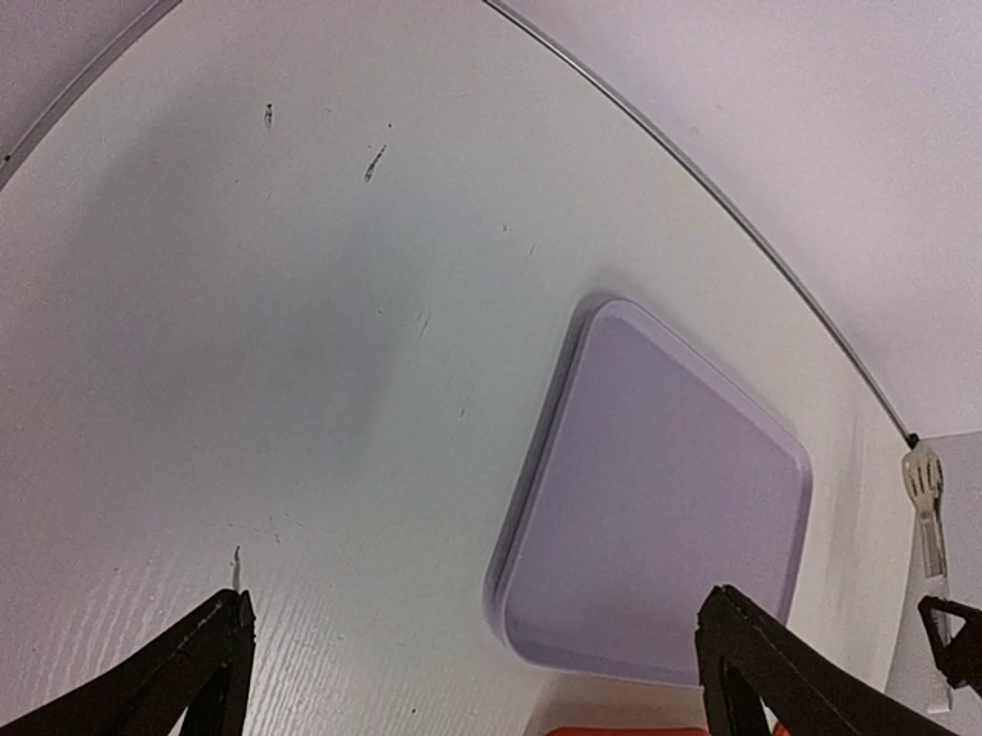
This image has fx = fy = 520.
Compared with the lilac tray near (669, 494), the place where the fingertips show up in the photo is lower.
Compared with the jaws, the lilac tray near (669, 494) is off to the right.
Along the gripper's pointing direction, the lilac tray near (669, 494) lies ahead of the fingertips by 19 cm.
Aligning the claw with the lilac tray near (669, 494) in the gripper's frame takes 13 cm right and 13 cm down.
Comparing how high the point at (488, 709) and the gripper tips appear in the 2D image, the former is lower.
